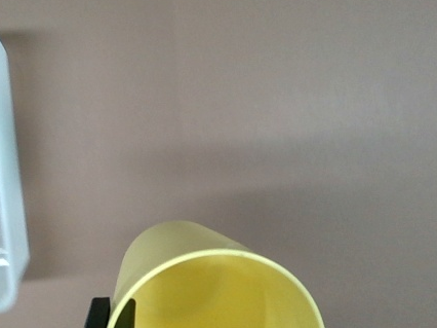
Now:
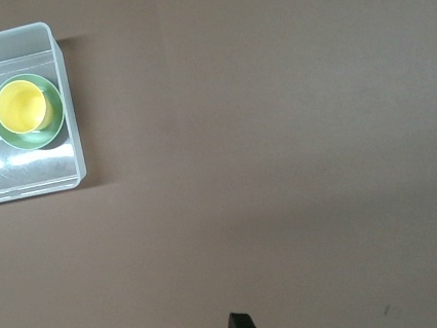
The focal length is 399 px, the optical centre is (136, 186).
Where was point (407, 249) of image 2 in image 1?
out of view
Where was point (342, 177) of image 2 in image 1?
[418, 300]
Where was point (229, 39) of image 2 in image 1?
[280, 71]
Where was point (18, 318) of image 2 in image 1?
out of view
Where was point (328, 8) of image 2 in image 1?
[430, 46]
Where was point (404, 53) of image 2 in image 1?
out of view
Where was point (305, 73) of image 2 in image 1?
[385, 139]
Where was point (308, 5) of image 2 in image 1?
[402, 37]
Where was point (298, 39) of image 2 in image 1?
[381, 86]
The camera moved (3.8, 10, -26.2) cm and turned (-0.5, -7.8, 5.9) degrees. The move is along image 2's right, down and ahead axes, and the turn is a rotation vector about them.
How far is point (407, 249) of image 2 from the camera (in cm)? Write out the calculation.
In image 1: out of view, so can't triangulate
Depth ≈ 64.5 cm
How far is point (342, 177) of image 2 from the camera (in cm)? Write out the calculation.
In image 1: (418, 300)
Lens distortion: small
Without the rotation = (418, 300) rotated by (0.5, 7.8, -5.9) degrees = (520, 274)
Parallax in x = 520 − 342 = 178 px
Pixels from centre = 520 − 136 = 384 px
Depth = (focal length × move right − pixels from centre × move ahead) ÷ parallax = (399 × 3.8 − 384 × (-26.2)) ÷ 178 = (1516.2 − (-10060.8)) ÷ 178 = 11577 ÷ 178 = 65.0 cm
